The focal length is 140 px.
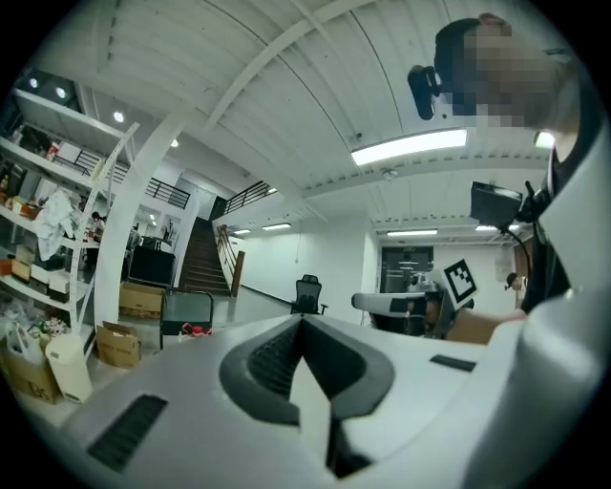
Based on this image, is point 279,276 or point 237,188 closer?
point 279,276

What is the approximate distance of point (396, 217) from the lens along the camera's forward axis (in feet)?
10.519

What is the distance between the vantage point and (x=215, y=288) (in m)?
3.333

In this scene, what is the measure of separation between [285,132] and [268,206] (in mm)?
2108

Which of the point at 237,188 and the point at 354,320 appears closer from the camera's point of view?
the point at 354,320

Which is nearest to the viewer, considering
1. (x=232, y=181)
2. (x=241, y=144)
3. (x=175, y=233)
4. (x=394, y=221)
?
(x=241, y=144)

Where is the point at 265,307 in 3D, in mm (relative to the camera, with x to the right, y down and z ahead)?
(-931, 1551, 3291)

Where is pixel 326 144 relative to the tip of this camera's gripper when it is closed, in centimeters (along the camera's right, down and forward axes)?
(28.6, -137.9, 158.5)

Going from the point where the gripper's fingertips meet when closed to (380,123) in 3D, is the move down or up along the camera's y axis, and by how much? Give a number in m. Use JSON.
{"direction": "up", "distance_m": 1.397}

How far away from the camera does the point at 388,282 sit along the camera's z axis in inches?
182.86

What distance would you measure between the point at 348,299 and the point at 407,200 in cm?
239.8

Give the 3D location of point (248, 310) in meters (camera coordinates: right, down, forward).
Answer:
(-1.151, 1.402, 2.735)

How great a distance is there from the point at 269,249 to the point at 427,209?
15.362ft

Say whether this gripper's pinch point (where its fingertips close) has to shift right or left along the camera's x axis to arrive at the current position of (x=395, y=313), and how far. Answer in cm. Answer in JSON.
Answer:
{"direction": "right", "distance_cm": 12.2}

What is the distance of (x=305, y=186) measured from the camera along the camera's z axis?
2.724 meters

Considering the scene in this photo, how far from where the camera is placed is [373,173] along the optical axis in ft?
6.470

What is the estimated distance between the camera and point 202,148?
5117 millimetres

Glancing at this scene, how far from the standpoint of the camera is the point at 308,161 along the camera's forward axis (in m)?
2.055

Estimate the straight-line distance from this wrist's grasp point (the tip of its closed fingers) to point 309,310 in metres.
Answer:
2.741

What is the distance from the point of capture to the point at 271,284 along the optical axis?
14.624ft

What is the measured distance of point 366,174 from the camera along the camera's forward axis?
2058 mm

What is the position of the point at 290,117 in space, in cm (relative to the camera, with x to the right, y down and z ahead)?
(-15.5, -146.9, 136.4)

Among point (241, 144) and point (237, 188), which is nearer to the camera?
point (241, 144)

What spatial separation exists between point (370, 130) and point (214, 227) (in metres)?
6.833

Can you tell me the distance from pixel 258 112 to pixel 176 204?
6.630 metres

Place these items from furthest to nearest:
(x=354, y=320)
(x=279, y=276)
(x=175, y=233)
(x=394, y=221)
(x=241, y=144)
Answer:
(x=175, y=233) > (x=279, y=276) > (x=394, y=221) > (x=354, y=320) > (x=241, y=144)

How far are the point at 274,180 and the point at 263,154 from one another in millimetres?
487
